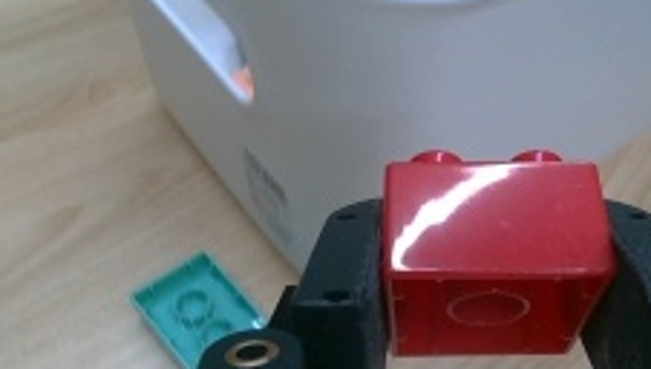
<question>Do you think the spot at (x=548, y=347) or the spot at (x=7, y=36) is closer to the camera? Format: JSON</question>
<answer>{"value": "spot at (x=548, y=347)"}</answer>
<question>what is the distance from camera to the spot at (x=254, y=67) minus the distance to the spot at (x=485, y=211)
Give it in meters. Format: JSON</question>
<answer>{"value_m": 0.082}</answer>
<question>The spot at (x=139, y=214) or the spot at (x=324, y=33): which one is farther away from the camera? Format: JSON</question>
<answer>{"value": "spot at (x=139, y=214)"}</answer>
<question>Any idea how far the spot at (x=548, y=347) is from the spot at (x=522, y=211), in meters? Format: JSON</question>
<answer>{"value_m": 0.026}</answer>
